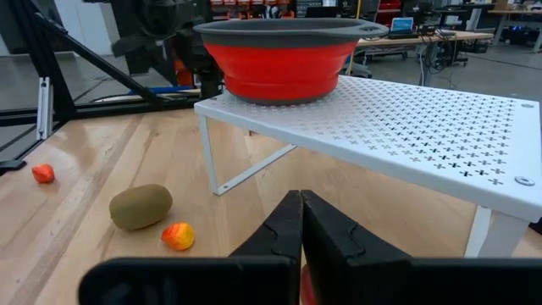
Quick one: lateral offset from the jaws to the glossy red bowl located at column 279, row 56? Left 0.4 cm.
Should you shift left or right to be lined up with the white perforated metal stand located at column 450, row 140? Right.
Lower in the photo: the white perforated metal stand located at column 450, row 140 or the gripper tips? The gripper tips.
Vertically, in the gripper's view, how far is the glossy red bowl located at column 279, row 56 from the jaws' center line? Up 5.2 cm.
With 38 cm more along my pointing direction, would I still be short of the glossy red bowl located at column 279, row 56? No.
